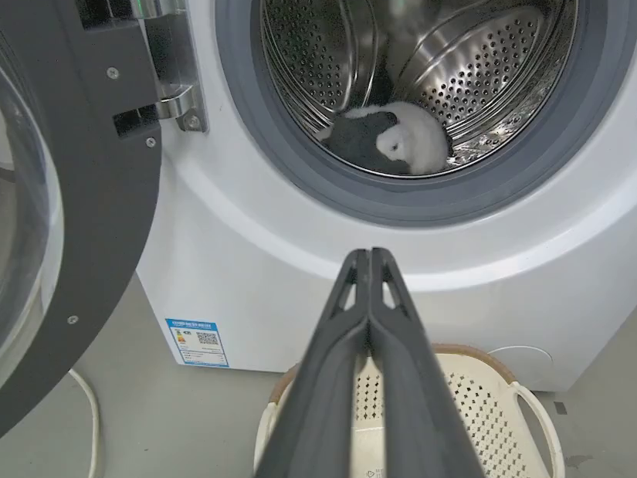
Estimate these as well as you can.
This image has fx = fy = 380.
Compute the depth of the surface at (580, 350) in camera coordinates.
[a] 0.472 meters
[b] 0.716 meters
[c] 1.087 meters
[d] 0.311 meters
[a] 0.472 meters

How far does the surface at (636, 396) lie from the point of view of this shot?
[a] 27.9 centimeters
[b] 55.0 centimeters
[b] 55.0 centimeters

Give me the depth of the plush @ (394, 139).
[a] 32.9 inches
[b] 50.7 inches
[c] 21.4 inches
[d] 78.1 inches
[c] 21.4 inches

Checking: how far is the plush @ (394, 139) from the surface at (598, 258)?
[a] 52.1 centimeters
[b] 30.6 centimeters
[b] 30.6 centimeters

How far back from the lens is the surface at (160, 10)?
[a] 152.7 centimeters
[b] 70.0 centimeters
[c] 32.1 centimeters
[c] 32.1 centimeters

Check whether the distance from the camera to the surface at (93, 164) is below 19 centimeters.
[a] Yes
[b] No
[b] No

